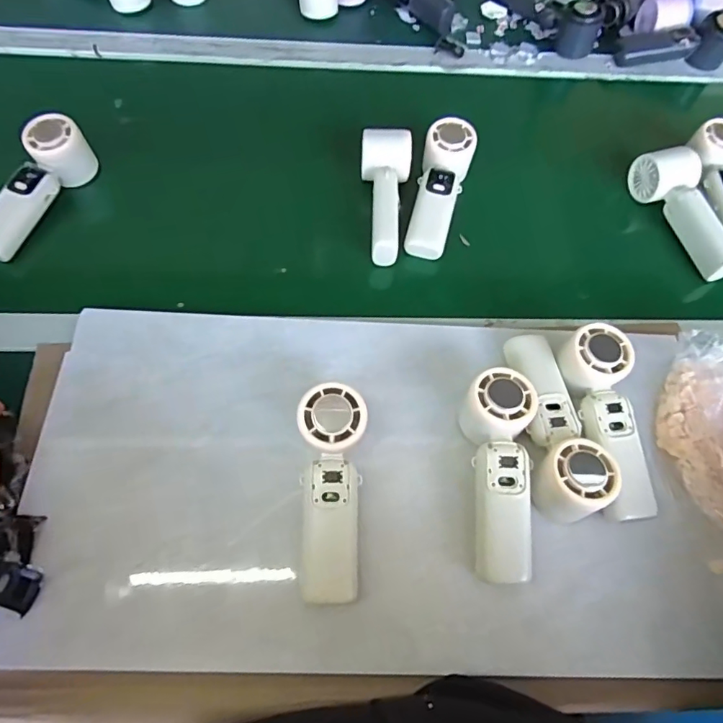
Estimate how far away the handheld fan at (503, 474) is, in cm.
40.8
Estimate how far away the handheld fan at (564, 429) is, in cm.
42.7
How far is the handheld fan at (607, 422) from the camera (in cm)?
43.1
